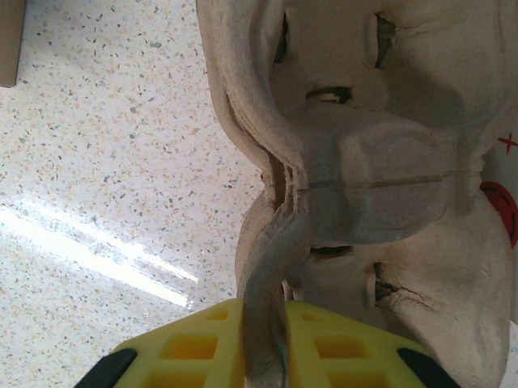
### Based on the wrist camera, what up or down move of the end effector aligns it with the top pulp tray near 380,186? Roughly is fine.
Up: 0.03 m.

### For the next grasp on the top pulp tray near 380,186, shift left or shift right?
Right.

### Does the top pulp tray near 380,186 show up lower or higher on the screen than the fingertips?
Higher.

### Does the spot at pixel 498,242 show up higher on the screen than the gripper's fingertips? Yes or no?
Yes.

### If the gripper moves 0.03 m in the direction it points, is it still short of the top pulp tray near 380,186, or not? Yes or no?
No.

